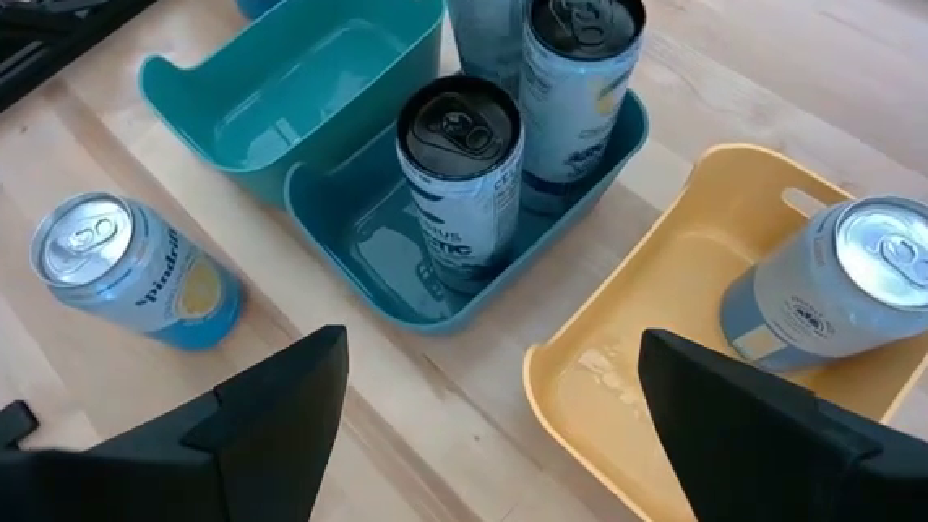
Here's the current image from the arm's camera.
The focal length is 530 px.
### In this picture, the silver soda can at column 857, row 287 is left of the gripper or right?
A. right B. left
A.

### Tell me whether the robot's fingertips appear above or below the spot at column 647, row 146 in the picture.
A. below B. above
A.

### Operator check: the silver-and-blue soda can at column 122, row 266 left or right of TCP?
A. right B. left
B.

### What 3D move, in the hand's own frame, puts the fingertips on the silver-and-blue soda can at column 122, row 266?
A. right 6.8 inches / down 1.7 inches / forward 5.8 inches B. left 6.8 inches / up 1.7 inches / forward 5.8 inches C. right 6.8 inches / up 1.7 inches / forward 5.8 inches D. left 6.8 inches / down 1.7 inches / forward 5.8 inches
D.

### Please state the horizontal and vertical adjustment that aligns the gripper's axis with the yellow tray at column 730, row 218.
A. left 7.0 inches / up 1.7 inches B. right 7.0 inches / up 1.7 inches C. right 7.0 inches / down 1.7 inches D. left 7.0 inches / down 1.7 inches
C.

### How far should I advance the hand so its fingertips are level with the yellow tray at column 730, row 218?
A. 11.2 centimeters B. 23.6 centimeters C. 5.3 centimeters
B.

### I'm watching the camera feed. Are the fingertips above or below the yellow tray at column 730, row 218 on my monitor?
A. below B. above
A.

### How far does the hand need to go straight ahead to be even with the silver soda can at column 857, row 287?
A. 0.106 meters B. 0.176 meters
A.

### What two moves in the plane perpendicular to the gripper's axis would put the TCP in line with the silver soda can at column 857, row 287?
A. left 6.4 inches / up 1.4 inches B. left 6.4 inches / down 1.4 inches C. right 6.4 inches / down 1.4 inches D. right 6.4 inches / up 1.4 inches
C.

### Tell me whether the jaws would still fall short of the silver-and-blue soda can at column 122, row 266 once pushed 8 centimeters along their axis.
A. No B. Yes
B.

